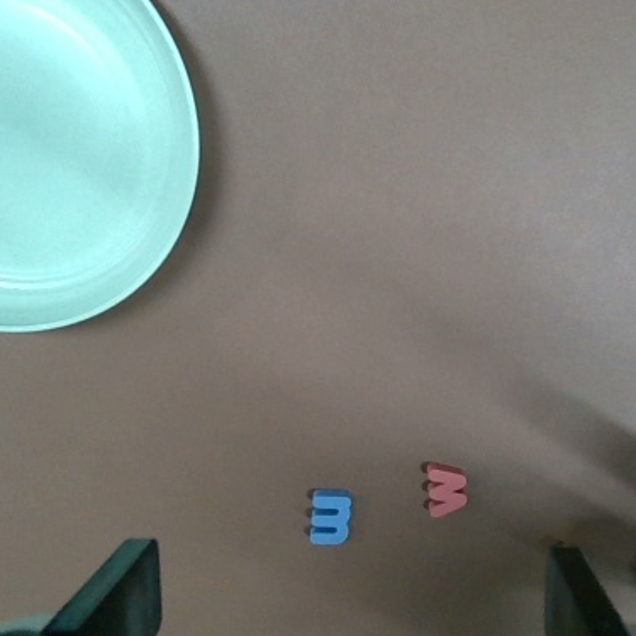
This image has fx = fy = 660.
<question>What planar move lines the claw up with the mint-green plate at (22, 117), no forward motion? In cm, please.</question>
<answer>Left by 17.5 centimetres, then up by 15.2 centimetres</answer>
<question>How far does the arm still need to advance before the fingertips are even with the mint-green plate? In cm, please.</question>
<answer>About 17.3 centimetres</answer>
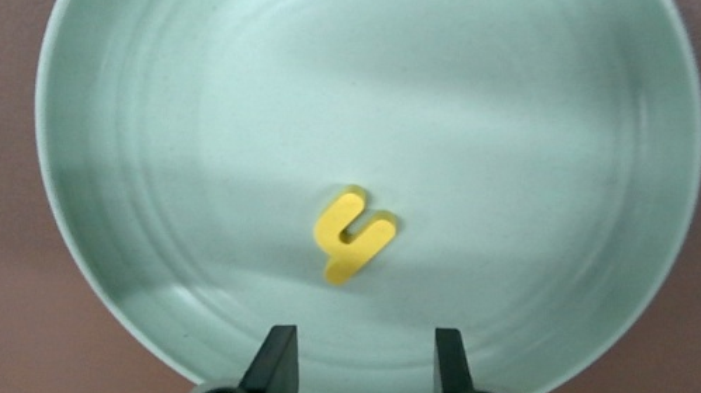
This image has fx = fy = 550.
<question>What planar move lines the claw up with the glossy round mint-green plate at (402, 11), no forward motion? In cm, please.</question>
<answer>Right by 1.1 centimetres, then up by 11.0 centimetres</answer>
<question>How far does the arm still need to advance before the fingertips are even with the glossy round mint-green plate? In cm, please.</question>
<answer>About 1.4 centimetres</answer>
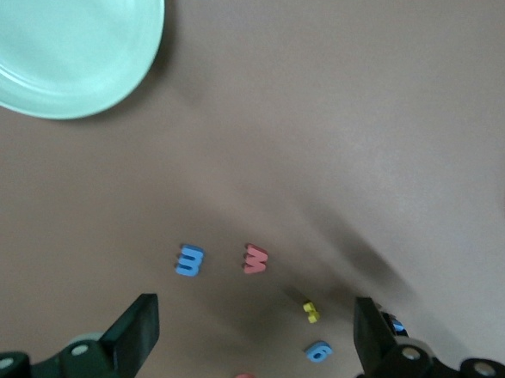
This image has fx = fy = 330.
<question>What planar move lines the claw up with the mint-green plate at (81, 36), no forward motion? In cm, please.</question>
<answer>Left by 16.1 centimetres, then up by 18.2 centimetres</answer>
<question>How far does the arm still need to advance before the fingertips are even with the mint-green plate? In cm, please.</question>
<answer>About 14.0 centimetres</answer>
